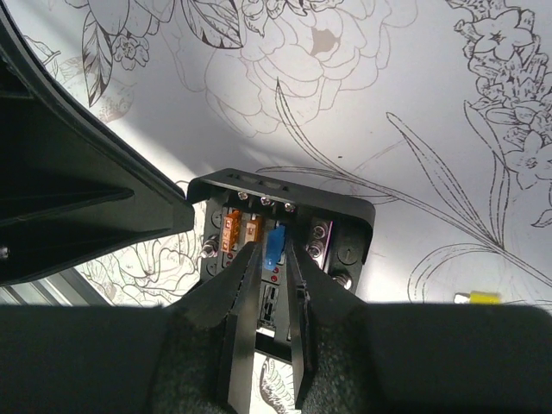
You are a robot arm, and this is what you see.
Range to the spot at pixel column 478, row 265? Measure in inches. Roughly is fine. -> Roughly 6 in
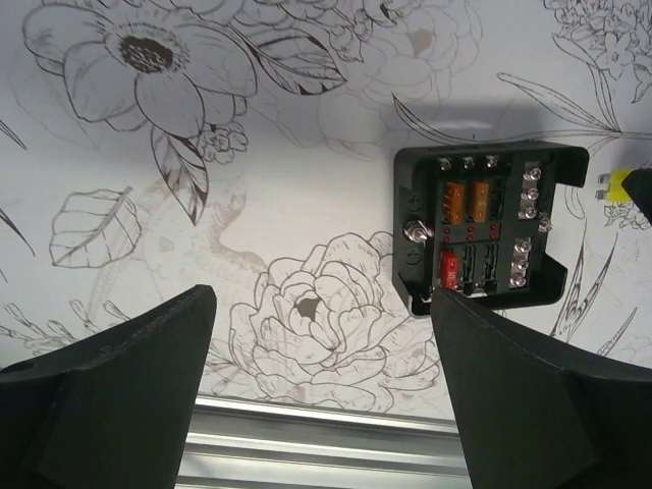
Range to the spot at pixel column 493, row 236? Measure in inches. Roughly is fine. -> Roughly 8 in
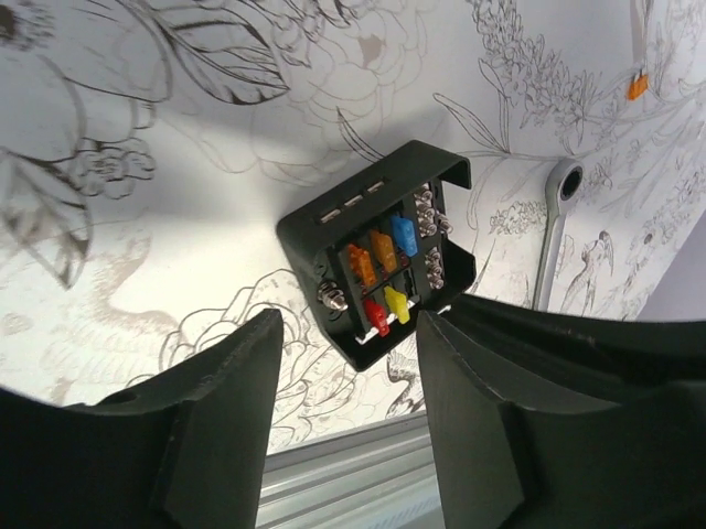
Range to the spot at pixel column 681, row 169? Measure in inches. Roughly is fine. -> Roughly 18 in
